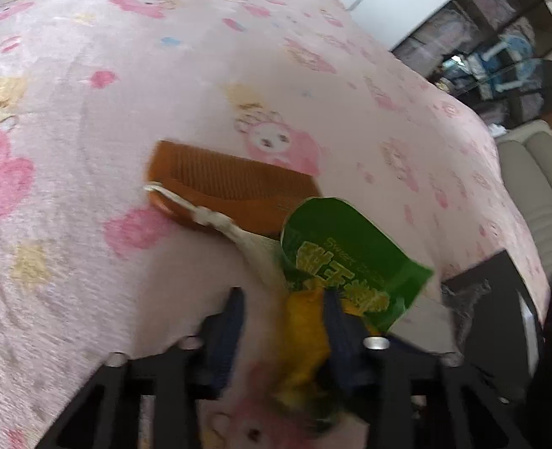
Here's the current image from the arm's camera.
<question>Is the pink cartoon blanket at column 73, row 124 at less than 20 centimeters from the camera? Return a boolean.</question>
<answer>True</answer>
<question>Find the depth of the black box at column 488, row 316. (Unit: centimetres)</question>
<answer>About 20.0 centimeters.</answer>
<question>Relative to the camera, is the white tassel at column 216, row 220 farther off than the point at column 132, row 362? Return a boolean.</question>
<answer>True</answer>
<question>I'd like the distance from the camera to the brown wooden comb at column 220, row 182. (Unit: centimetres)</question>
<answer>About 13.1 centimeters.</answer>
<question>If I'm looking through this camera, how far away is the point at column 305, row 146 in centimetres?</question>
<answer>About 20.0 centimeters.</answer>
<question>distance camera the point at column 314, row 428
(Unit: centimetres)</question>
<answer>About 10.4 centimeters.</answer>
